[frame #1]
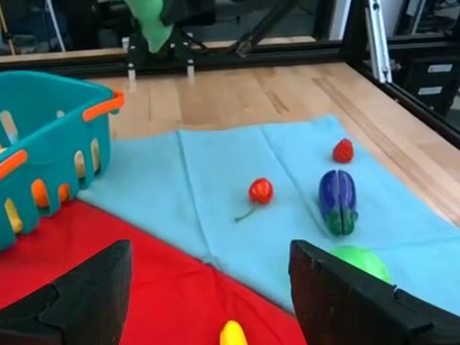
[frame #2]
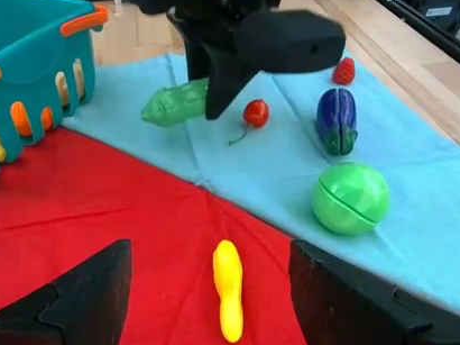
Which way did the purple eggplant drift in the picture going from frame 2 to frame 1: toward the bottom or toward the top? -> toward the bottom
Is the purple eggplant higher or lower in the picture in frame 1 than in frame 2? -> lower
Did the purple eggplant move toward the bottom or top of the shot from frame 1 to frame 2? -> top
